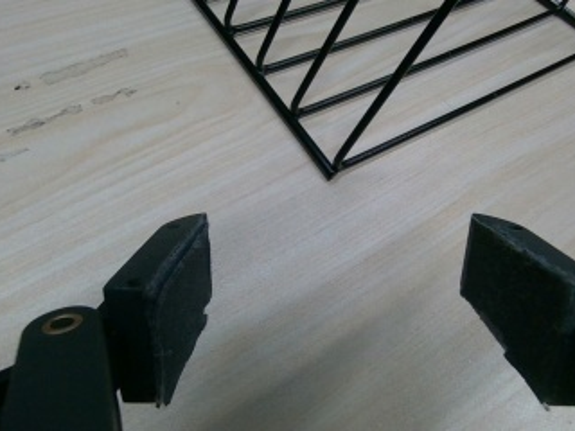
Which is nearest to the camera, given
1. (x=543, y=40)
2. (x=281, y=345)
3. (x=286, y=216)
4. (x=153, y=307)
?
(x=153, y=307)

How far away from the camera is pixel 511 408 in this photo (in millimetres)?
120

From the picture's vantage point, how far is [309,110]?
0.578 feet

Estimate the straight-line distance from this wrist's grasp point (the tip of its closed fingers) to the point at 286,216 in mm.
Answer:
41

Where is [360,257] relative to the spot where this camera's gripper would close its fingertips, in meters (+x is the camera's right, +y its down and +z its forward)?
(0.013, 0.008, 0.031)

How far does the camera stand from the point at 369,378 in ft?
0.404

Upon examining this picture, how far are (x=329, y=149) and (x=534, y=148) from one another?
96 mm

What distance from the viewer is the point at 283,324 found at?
13.0 centimetres

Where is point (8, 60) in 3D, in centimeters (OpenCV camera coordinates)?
(-12.9, -7.2, 18.5)

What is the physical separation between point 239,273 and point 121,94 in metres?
0.101

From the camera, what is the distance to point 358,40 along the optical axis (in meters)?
0.203

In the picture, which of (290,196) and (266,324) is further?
(290,196)

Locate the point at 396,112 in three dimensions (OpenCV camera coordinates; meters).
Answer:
(0.051, -0.048, 0.180)

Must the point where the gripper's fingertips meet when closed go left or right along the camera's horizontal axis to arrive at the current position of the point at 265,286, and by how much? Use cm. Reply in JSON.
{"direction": "left", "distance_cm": 2.2}

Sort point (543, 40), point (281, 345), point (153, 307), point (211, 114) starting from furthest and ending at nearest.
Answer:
point (543, 40) → point (211, 114) → point (281, 345) → point (153, 307)

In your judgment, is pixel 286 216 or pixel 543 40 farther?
pixel 543 40

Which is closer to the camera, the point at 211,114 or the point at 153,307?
the point at 153,307

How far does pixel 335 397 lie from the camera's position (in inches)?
4.72

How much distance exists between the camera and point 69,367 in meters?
0.056

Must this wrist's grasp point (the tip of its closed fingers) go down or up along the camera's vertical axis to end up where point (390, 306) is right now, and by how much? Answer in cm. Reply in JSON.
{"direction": "down", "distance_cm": 2.4}

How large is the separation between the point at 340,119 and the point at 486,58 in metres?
0.095

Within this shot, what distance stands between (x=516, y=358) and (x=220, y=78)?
162mm

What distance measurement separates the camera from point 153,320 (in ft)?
0.220

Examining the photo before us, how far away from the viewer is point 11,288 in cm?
13.2

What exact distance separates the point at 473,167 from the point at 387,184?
0.041m

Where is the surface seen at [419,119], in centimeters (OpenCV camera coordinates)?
(6.2, -4.5, 17.9)

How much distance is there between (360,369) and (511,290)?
60 millimetres
